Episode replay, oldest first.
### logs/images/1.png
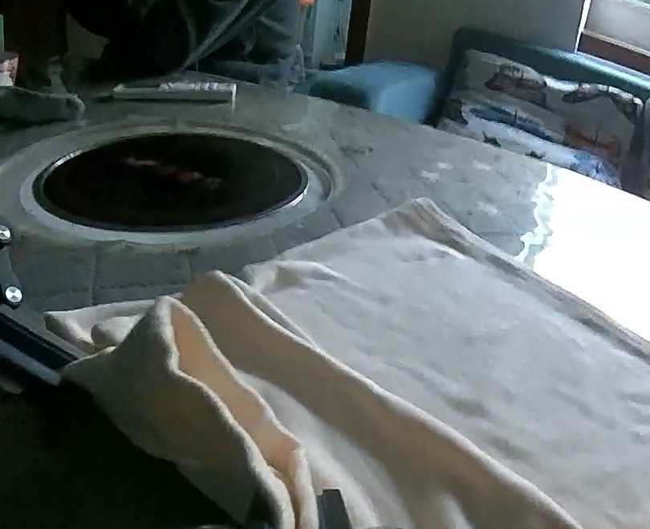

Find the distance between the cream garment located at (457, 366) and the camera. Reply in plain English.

From the viewpoint of this photo, the cream garment located at (457, 366) is 29 centimeters away.

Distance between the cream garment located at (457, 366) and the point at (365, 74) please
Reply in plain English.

The cream garment located at (457, 366) and the point at (365, 74) sit about 141 centimeters from each other.

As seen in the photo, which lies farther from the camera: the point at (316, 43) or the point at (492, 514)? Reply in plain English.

In terms of distance to the camera, between the point at (316, 43) and the point at (492, 514) the larger belongs to the point at (316, 43).

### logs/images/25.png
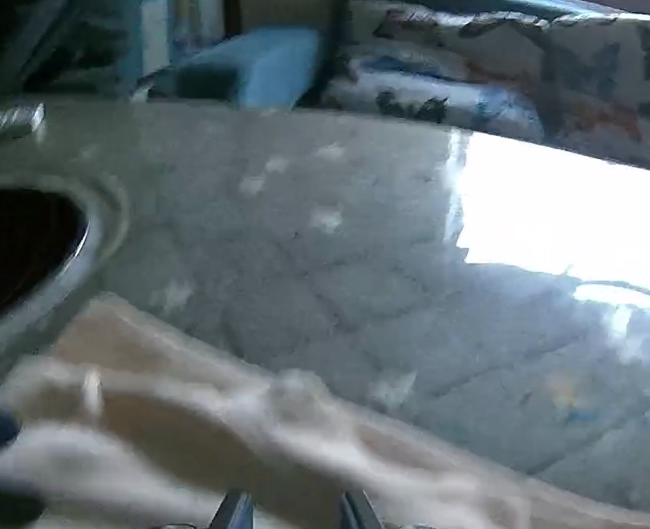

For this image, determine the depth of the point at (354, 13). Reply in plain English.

The camera sees the point at (354, 13) at a depth of 166 centimeters.

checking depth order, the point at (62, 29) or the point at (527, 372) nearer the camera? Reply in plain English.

Of the point at (62, 29) and the point at (527, 372), the one in front from the camera's view is the point at (527, 372).

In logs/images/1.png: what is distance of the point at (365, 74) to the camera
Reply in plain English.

The camera sees the point at (365, 74) at a depth of 158 centimeters.

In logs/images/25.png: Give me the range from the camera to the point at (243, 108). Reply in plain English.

Along the camera's viewing axis, the point at (243, 108) is 57 centimeters out.

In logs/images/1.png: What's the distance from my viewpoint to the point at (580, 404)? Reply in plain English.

The distance between the lens and the point at (580, 404) is 27 centimeters.

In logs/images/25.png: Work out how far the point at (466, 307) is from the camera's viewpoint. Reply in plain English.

From where the picture was taken, the point at (466, 307) is about 29 centimeters away.

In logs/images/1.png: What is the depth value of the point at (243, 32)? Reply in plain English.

Looking through the camera, the point at (243, 32) is about 95 centimeters away.

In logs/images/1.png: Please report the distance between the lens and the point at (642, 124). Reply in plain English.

The point at (642, 124) appears at a camera distance of 161 centimeters.

